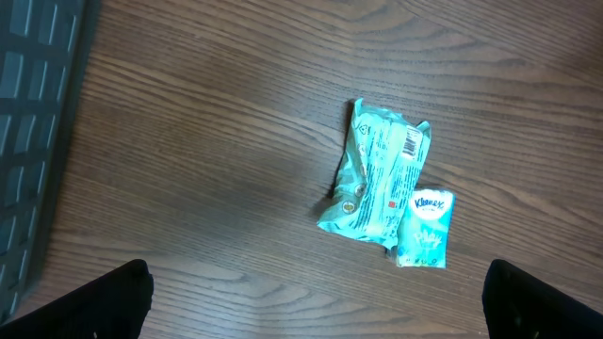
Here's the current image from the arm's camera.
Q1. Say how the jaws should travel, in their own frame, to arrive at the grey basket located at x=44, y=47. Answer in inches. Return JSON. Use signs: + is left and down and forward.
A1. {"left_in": 6.4, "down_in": -2.3, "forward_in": 5.3}

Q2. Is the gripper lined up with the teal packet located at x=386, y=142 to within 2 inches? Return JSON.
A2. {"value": false}

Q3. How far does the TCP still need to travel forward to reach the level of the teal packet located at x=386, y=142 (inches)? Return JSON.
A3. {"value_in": 7.2}

